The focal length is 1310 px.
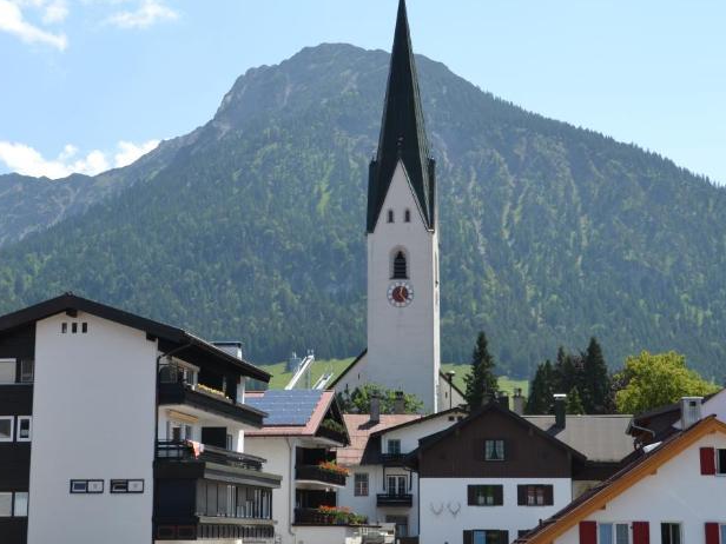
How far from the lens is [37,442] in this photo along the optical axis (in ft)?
179

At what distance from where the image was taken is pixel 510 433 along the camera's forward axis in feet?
256

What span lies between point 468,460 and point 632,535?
3525 cm

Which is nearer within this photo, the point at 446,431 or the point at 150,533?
the point at 150,533

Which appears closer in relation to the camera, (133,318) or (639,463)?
(639,463)

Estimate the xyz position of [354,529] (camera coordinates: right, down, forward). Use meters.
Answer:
(-0.52, 15.05, 77.03)

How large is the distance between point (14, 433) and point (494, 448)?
3230cm

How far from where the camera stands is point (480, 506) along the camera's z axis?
7767cm

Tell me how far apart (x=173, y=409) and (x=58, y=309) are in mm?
6373

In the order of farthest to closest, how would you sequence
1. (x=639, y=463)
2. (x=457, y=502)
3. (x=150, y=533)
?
(x=457, y=502) > (x=150, y=533) > (x=639, y=463)

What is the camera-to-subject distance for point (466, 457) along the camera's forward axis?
256ft

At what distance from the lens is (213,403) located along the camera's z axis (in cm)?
5773

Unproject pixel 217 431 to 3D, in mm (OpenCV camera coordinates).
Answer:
(-6910, 7579, 62511)

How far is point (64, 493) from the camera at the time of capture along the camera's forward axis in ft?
177

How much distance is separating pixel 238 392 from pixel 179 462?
43.1ft

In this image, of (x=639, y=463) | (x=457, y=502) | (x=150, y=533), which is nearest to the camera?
(x=639, y=463)

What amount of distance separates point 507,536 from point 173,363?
29999mm

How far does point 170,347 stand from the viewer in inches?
2155

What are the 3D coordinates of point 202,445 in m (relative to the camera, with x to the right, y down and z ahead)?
(-6.79, 7.34, 55.60)

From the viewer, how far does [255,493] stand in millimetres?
64532

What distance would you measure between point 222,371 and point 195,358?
184 inches

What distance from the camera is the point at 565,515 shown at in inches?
1714

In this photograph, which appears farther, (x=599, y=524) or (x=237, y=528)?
(x=237, y=528)
